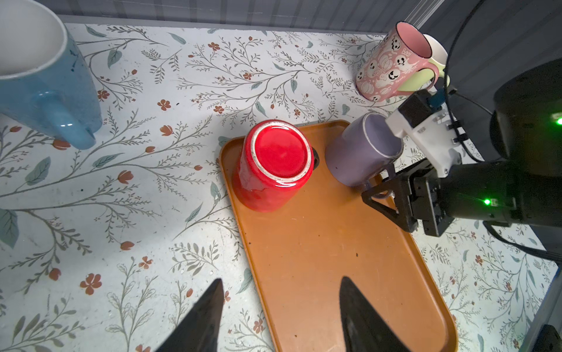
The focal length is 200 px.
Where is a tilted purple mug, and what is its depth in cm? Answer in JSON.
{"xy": [359, 152], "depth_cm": 28.1}
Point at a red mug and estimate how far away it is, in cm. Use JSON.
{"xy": [274, 164], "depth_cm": 20.7}
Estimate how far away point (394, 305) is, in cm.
28.9
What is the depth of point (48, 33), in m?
0.18
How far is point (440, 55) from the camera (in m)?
0.44
